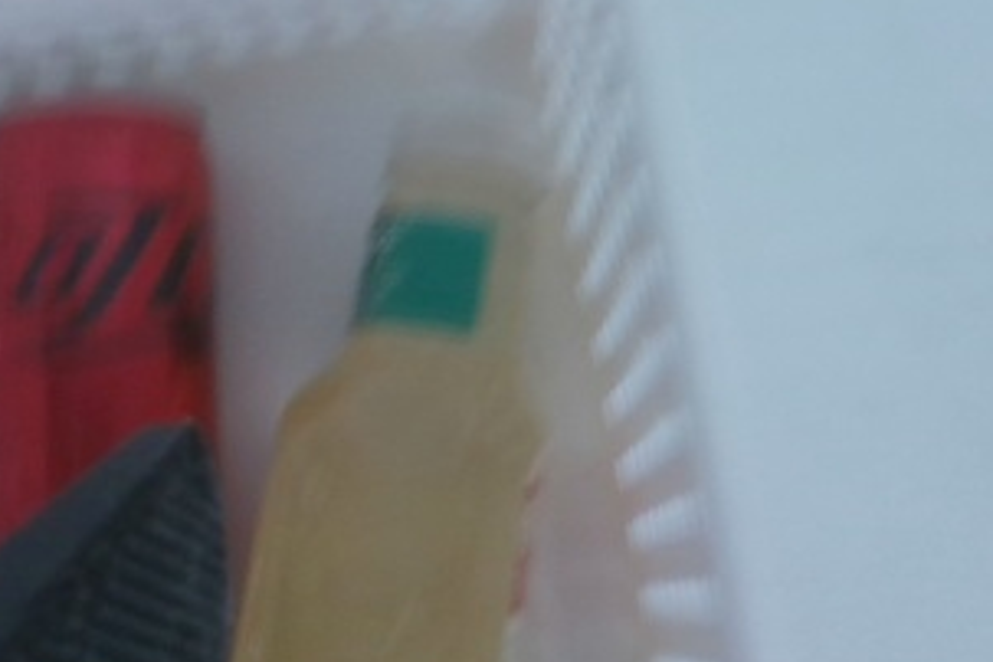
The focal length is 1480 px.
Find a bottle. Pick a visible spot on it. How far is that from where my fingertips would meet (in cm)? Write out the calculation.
Where the fingertips would meet: pixel (695, 505), depth ≈ 11.9 cm
Bottle: pixel (375, 463), depth ≈ 31.6 cm
Forward = object depth - fingertip depth = 31.6 - 11.9 = 19.7 cm
Right of the fingertips ≈ -6.2 cm
Down from the fingertips ≈ 3.9 cm
Distance = √(forward² + right² + down²) = √(19.7² + (-6.2)² + 3.9²) = 21.0 cm
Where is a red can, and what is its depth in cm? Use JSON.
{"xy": [90, 172], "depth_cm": 33.6}
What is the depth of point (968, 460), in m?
0.387
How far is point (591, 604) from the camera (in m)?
0.366
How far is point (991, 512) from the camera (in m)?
0.383
